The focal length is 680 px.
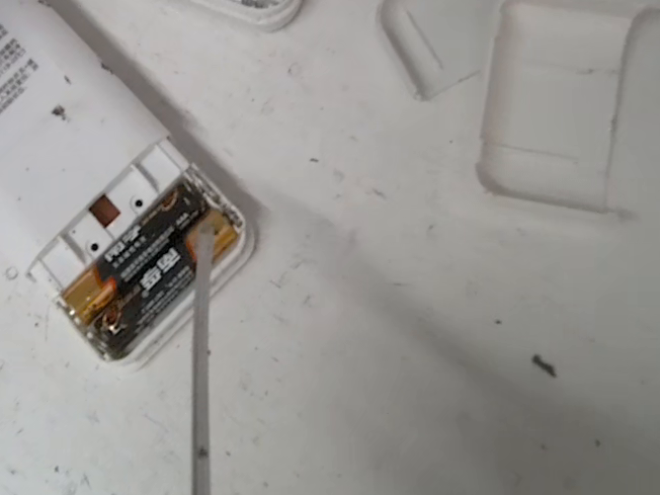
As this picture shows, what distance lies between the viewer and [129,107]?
0.17 m

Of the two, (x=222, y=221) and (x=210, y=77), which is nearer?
(x=222, y=221)

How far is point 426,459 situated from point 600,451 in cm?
4.1

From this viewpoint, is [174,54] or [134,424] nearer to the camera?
[134,424]

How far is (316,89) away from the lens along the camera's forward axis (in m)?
0.20

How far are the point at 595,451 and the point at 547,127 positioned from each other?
7.7 centimetres

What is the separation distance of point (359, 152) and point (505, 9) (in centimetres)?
5.1

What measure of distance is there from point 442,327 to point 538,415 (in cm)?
2.9

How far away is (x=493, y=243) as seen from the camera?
0.19m

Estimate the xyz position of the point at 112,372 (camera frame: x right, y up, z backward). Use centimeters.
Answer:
(-5.9, -3.1, -17.6)

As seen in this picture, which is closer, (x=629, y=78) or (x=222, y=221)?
(x=222, y=221)

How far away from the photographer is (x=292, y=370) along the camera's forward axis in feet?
0.59

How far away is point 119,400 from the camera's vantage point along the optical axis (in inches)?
6.87

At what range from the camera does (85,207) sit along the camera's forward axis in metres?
0.17

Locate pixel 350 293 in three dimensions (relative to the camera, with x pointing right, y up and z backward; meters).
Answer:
(0.004, -0.011, -0.184)

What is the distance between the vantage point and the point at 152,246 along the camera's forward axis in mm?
170

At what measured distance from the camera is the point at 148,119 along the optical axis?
6.92 inches
